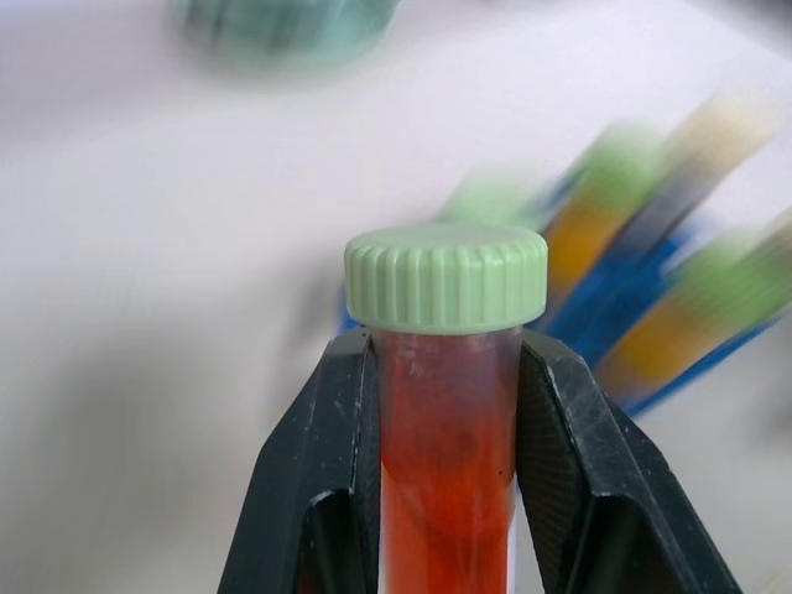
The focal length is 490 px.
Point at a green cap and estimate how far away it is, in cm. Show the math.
Position in the image: (436, 277)
Endpoints: (345, 278), (546, 278)
Apparent size = 546 - 345 = 201 px
Actual size ≈ 3.2 cm
Depth = focal length · actual size / apparent size = 490 · 3.2 / 201 = 7.8 cm
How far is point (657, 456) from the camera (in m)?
0.062
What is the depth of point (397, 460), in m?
0.083
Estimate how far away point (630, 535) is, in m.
0.057
